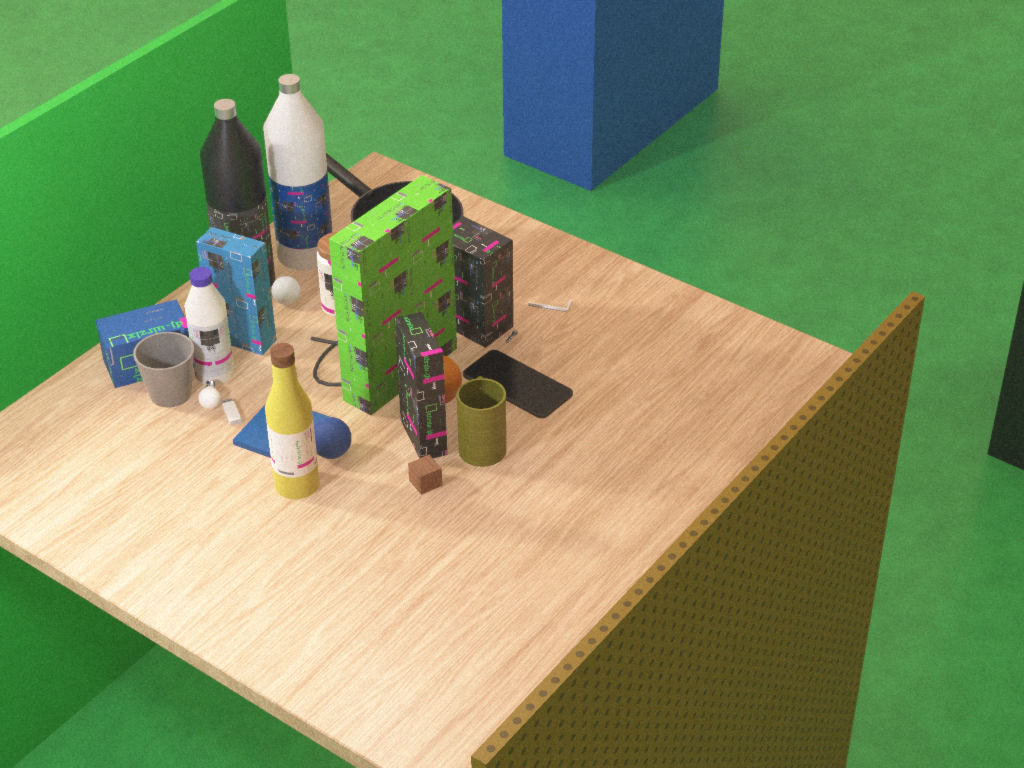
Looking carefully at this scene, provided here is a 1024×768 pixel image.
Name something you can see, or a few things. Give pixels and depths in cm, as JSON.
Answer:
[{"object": "block", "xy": [425, 474], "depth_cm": 248.7}, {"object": "cup", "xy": [166, 367], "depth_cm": 267.2}]

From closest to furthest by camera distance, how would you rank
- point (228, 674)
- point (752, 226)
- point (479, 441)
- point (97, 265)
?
point (228, 674) < point (479, 441) < point (97, 265) < point (752, 226)

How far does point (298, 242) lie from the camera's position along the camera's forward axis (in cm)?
285.2

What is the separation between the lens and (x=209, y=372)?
8.742ft

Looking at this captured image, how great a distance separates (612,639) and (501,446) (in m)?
0.463

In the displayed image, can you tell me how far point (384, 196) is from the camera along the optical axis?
2.902 metres

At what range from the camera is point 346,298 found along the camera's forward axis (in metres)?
2.515

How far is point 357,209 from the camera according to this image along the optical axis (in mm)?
2863

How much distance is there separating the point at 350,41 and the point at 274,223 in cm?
242.4

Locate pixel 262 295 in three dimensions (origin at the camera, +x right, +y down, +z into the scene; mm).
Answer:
(-355, -126, 2677)

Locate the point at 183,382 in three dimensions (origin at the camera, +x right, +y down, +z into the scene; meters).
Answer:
(-0.457, -0.002, 2.621)

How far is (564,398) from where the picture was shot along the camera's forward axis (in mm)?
2639

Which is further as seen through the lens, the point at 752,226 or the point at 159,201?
the point at 752,226

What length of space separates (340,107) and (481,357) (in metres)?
2.353

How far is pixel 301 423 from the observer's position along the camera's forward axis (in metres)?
2.421

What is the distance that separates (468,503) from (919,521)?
4.986ft

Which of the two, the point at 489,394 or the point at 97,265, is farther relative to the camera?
the point at 97,265

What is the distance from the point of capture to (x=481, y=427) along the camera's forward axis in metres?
2.499
